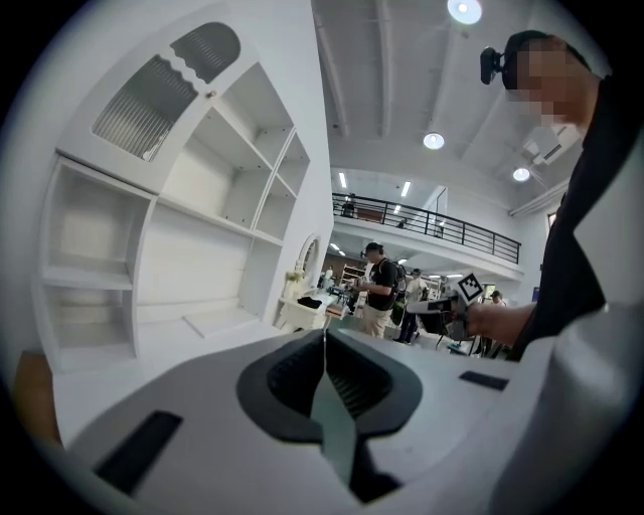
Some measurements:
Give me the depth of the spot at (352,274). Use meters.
5.98

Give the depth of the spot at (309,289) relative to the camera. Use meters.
1.97

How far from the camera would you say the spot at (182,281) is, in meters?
0.57

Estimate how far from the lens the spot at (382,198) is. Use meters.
5.68

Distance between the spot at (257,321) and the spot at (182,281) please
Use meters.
0.49

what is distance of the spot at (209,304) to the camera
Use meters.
0.73

